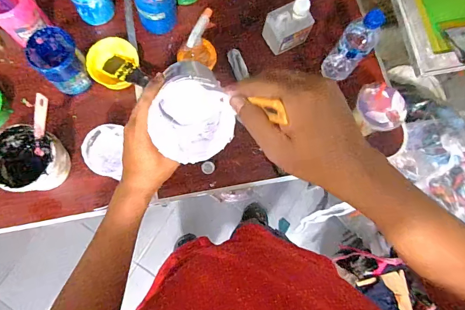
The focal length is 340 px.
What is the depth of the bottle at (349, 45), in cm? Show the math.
Edge pixels: (380, 9), (331, 80)
Actual size ≈ 18.5 cm
Size in pixels = sqrt((380 - 331)^2 + (80 - 9)^2) = 86 px
Depth = focal length * actual size / size in pixels = 340 * 18.5 / 86 = 73.1 cm
